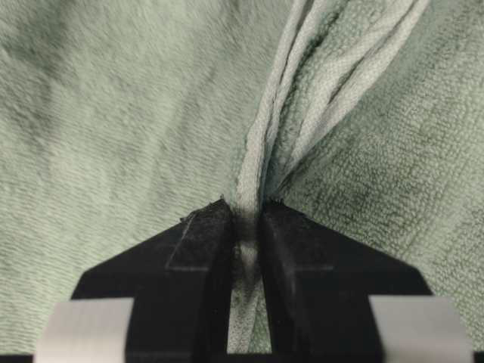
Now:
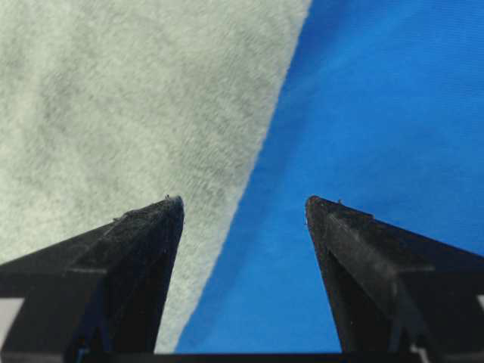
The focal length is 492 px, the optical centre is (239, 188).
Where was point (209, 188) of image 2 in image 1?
out of view
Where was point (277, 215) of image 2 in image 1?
out of view
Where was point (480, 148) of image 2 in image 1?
out of view
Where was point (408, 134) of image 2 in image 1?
out of view
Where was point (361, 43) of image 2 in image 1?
out of view
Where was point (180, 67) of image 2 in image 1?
out of view
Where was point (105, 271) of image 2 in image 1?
on the gripper
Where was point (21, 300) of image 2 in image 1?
on the gripper
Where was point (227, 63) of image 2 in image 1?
out of view
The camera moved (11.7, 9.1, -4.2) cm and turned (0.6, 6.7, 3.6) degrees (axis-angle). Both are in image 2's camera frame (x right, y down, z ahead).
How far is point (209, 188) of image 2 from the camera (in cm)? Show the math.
In image 1: out of view, so can't triangulate
Depth ≈ 24.6 cm
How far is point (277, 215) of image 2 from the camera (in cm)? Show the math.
In image 1: out of view, so can't triangulate
Depth ≈ 27.9 cm
